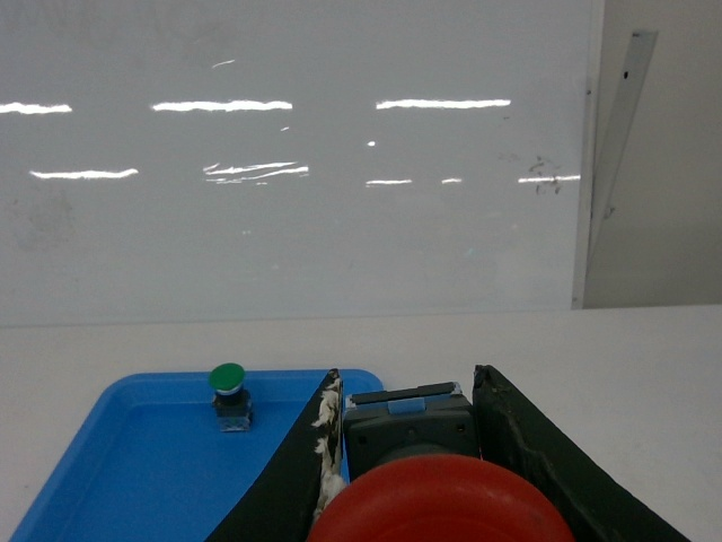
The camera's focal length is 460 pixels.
<question>the red button at [440, 503] or the surface at [373, 256] nearer to camera</question>
<answer>the red button at [440, 503]</answer>
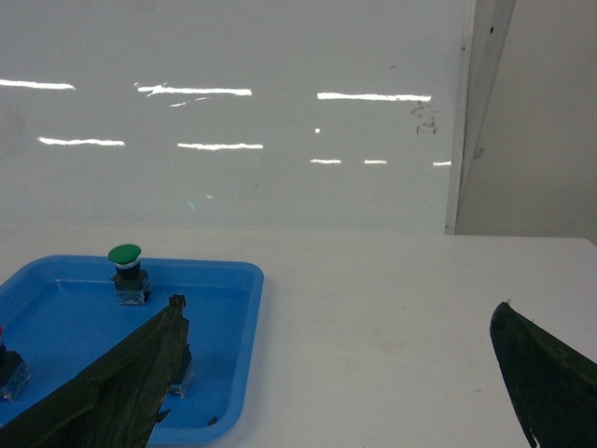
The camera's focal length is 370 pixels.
<question>the tray at [223, 308] or the surface at [275, 189] nearer to camera</question>
<answer>the tray at [223, 308]</answer>
